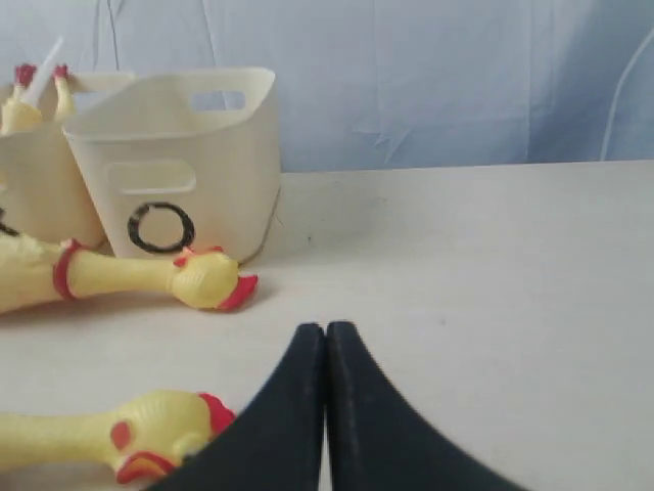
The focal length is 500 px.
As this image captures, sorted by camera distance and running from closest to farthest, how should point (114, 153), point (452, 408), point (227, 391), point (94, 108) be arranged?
point (452, 408) → point (227, 391) → point (114, 153) → point (94, 108)

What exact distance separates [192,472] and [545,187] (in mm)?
624

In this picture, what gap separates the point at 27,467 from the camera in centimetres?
33.5

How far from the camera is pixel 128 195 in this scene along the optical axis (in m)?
0.466

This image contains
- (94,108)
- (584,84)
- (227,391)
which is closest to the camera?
(227,391)

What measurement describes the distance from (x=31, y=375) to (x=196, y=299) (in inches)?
5.47

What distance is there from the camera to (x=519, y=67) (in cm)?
73.1

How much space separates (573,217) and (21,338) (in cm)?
55.5

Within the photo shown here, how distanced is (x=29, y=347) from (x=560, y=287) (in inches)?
18.22

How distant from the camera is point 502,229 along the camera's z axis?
53.7cm

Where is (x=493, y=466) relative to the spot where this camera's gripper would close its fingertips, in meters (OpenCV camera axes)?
(0.101, 0.113, 0.185)

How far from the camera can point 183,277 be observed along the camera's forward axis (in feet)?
1.460

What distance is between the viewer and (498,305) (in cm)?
43.1

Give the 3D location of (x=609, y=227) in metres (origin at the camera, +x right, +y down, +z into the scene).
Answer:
(0.292, 0.003, 0.523)

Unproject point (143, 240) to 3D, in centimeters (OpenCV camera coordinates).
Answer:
(-17.7, 1.6, 49.1)

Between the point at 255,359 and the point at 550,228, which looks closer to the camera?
the point at 255,359

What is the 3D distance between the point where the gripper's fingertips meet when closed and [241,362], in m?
0.297

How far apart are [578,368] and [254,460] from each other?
1.186 ft

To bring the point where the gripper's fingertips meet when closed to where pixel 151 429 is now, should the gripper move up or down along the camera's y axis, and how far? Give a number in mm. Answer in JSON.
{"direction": "down", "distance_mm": 92}

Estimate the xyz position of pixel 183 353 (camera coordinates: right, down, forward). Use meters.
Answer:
(-0.116, 0.105, 0.414)

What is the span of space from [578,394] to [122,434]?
0.297 metres

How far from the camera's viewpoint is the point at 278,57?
77.3cm

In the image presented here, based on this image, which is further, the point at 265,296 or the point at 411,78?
the point at 411,78

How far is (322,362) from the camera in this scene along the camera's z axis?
0.313ft

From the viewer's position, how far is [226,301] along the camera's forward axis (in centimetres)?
44.8

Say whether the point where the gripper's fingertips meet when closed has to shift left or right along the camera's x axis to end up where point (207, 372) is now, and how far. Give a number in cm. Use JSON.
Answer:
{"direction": "left", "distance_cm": 9.1}

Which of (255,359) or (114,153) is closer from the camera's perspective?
(255,359)
